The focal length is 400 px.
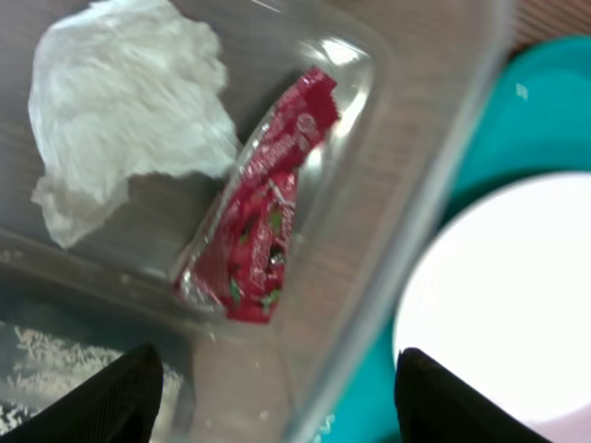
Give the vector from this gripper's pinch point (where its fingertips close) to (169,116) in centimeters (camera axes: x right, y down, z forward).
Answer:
(-5.0, -7.9, 7.5)

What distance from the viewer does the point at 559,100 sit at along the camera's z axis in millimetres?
226

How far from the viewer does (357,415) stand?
10.62 inches

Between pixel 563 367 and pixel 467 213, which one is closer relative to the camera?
pixel 467 213

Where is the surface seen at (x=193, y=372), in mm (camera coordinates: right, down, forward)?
(-65, 97, 253)

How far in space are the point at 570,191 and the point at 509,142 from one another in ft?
0.136

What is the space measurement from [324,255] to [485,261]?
97 millimetres

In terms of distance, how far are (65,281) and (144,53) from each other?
0.145 m

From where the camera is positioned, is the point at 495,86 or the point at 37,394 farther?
the point at 37,394

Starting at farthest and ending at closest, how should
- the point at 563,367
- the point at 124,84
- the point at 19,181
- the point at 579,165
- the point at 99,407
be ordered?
the point at 563,367, the point at 579,165, the point at 19,181, the point at 124,84, the point at 99,407

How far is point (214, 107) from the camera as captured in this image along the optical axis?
0.181 meters

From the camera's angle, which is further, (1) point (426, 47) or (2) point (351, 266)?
(2) point (351, 266)

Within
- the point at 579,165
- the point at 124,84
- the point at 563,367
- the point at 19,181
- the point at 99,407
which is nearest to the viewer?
the point at 99,407

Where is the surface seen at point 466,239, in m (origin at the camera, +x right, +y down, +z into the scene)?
(0.096, 0.010, 0.230)

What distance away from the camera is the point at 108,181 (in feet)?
0.579

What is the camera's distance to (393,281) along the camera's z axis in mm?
243

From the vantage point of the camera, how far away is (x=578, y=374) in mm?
269

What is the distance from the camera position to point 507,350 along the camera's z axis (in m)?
0.263

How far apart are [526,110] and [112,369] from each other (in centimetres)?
24.1

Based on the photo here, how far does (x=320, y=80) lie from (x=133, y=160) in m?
0.097

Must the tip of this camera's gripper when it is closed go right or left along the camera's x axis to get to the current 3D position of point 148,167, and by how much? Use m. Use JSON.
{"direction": "left", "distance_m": 0.063}

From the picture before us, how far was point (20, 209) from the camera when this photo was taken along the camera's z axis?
0.706 ft

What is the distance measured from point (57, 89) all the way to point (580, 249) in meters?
0.292

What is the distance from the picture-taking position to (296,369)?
10.21 inches

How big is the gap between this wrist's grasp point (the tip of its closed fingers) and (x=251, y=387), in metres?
0.183

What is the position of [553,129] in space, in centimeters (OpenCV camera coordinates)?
(14.6, -5.2, 23.1)

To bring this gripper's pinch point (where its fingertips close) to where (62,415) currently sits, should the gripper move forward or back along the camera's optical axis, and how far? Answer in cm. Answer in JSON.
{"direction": "back", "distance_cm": 3.6}
